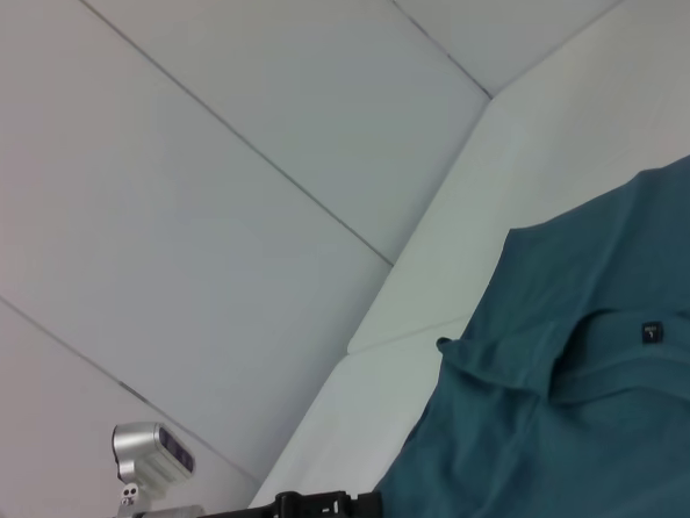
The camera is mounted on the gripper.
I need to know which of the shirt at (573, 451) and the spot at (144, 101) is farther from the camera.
spot at (144, 101)
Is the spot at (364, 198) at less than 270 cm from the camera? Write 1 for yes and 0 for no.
1
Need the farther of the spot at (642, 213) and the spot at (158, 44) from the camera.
spot at (158, 44)
